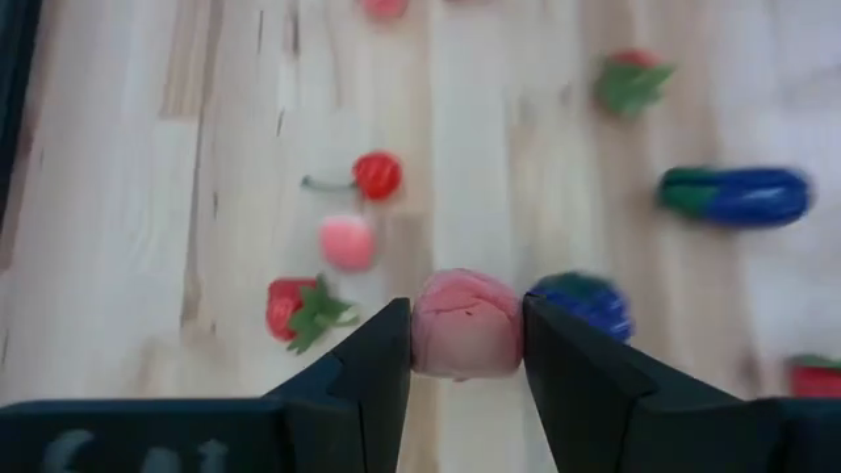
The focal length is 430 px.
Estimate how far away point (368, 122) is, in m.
0.24
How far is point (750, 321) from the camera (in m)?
0.23
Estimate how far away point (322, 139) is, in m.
0.24
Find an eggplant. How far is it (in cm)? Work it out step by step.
Position in the image: (749, 197)
Opposite edges: (734, 170), (734, 227)
Size in the image = 227 - 170 = 57 px
Real size ≈ 3.0 cm
Depth = focal length · real size / size in the image = 430 · 3.0 / 57 = 22.6 cm
